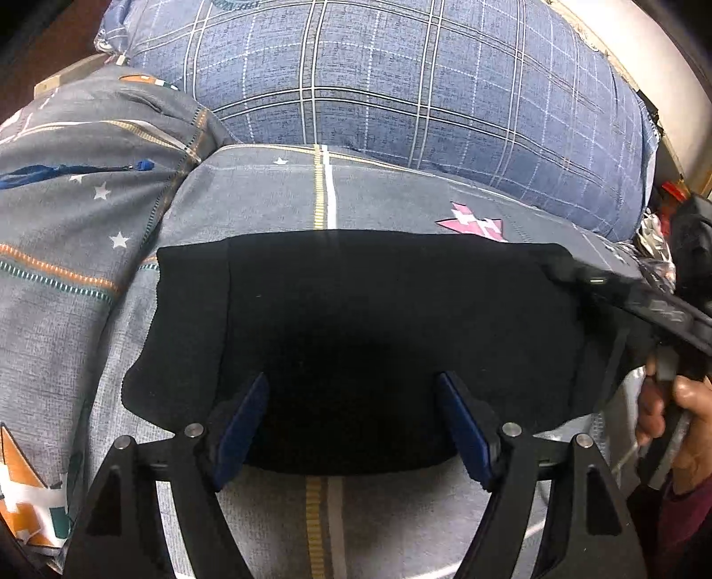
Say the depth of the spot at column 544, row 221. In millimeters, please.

338 millimeters

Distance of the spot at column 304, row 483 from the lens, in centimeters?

10.9 centimeters

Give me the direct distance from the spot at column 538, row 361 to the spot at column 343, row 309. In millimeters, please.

121 millimeters

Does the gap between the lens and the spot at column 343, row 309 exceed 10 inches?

nope

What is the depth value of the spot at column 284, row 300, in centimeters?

13.8 centimeters

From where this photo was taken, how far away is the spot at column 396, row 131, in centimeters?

32.1 centimeters

